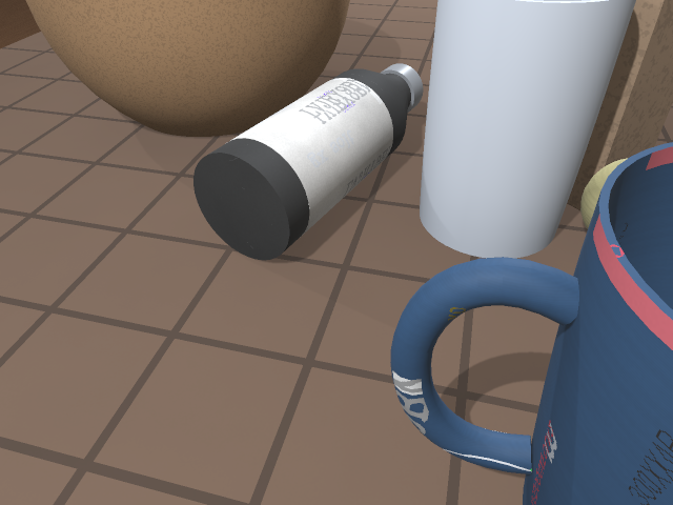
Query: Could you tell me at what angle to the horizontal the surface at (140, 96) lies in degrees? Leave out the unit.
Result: 62
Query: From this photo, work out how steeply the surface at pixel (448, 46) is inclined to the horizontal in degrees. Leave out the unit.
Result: 90
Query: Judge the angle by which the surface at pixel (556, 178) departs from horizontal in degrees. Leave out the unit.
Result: 89
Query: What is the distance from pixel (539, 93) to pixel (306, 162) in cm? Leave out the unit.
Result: 9.5
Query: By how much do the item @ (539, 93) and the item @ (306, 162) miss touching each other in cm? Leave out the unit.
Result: 2.3
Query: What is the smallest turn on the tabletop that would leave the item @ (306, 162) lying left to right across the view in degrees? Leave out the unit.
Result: 58
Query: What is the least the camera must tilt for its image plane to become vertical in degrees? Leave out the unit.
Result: 39
